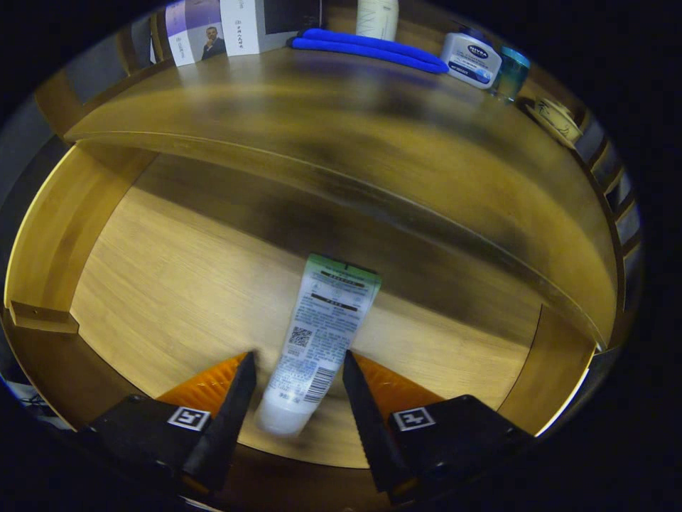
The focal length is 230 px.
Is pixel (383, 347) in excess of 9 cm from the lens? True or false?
True
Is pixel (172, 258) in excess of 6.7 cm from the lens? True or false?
True
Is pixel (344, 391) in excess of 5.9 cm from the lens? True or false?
True
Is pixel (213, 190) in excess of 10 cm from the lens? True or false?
True
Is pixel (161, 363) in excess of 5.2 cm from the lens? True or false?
True
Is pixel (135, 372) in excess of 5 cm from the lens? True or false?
True
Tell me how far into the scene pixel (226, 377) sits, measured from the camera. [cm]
Around 9.7 cm.
